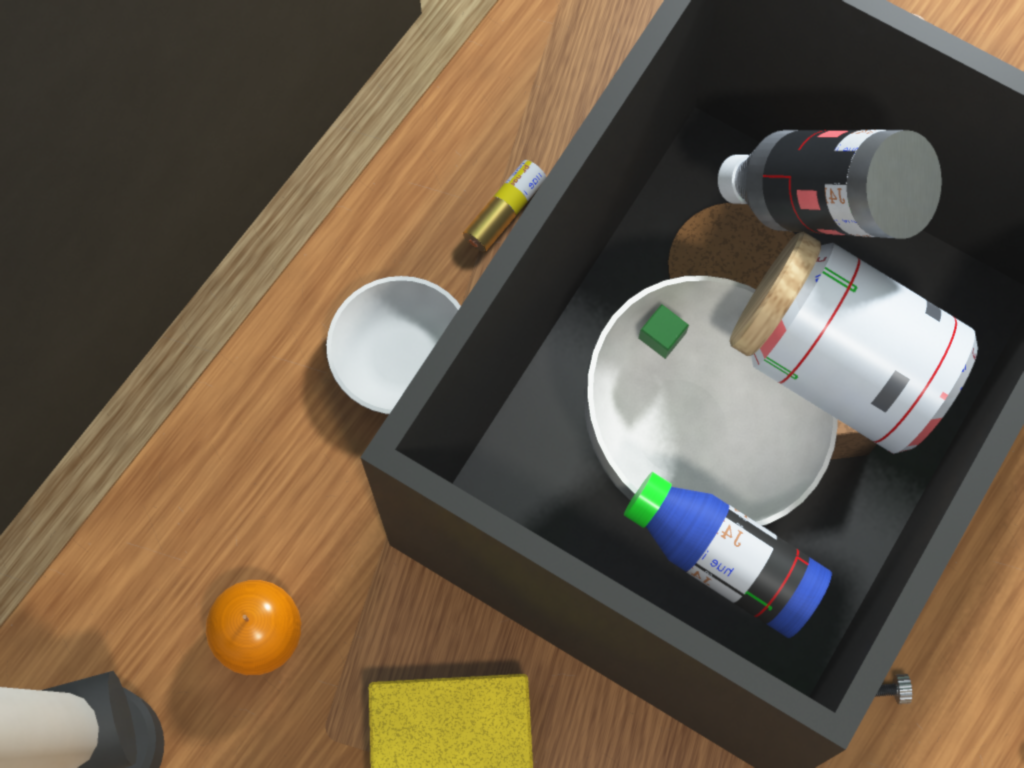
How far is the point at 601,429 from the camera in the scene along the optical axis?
1.063 m

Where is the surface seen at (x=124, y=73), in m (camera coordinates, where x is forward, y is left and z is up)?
(1.472, 0.331, 0.265)

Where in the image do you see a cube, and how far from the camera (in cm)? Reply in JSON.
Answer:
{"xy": [663, 331], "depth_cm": 105.5}

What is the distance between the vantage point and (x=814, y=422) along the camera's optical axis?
107.2cm

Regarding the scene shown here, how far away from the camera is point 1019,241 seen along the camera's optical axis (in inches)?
45.46

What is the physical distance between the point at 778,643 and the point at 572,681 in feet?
0.449

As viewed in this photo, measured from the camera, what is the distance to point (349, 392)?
1.155 m

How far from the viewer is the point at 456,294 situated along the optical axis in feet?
3.958

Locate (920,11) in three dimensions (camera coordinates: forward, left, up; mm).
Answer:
(1273, -301, 275)

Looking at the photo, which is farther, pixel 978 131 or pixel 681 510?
pixel 978 131

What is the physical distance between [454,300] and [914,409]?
0.337 meters

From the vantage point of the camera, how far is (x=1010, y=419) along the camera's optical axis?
0.947 metres

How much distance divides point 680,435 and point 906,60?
0.880 ft

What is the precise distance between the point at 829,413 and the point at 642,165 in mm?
249

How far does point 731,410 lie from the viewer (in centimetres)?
110.5

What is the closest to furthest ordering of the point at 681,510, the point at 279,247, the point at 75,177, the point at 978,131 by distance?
the point at 681,510, the point at 978,131, the point at 75,177, the point at 279,247

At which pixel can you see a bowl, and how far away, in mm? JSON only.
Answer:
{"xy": [386, 337], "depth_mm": 1192}

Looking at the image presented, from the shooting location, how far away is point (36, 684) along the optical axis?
1.125 metres

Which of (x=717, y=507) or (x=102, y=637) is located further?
(x=102, y=637)
